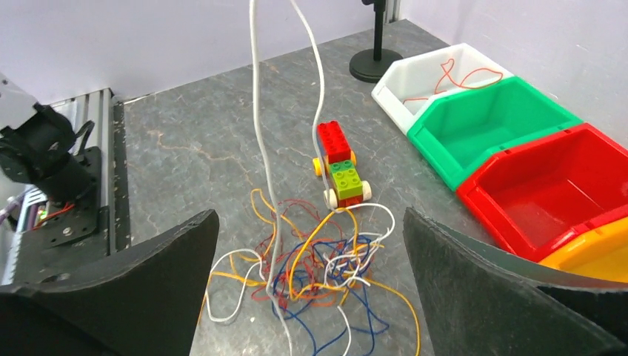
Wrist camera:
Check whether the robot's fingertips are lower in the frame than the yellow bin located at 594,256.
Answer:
No.
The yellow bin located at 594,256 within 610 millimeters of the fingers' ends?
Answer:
Yes.
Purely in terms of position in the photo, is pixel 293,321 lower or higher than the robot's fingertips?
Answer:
Lower.
